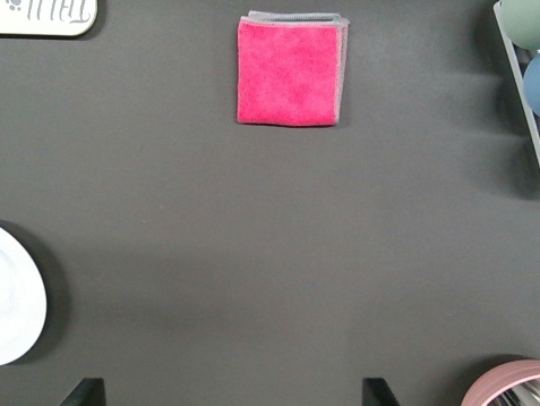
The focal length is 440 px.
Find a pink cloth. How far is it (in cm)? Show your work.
Position in the image: (292, 55)
Opposite edges: (290, 125), (293, 15)
Span in pixels = √((293 − 290)² + (125 − 15)²) = 110 px
Real span ≈ 12.2 cm
Depth = focal length × real span ÷ span in pixels = 440 × 12.2 ÷ 110 = 48.8 cm
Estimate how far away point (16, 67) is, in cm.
54.7
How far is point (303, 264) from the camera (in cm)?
56.5
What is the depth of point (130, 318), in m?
0.606
